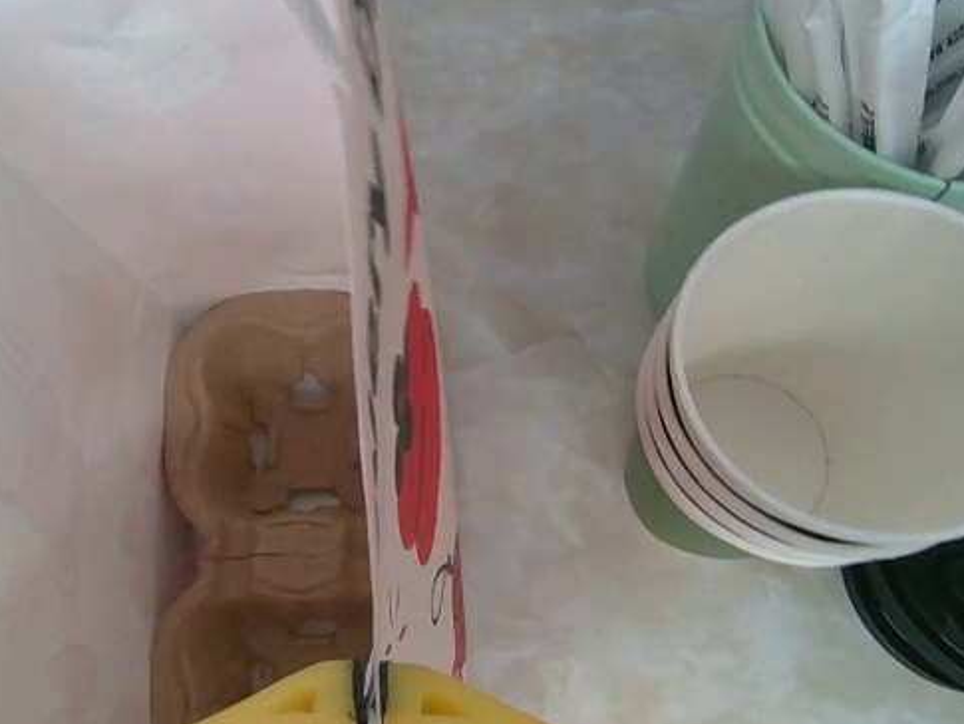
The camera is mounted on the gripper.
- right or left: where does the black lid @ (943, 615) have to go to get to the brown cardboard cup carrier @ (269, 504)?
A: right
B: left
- B
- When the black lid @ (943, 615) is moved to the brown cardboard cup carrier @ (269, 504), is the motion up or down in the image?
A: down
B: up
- B
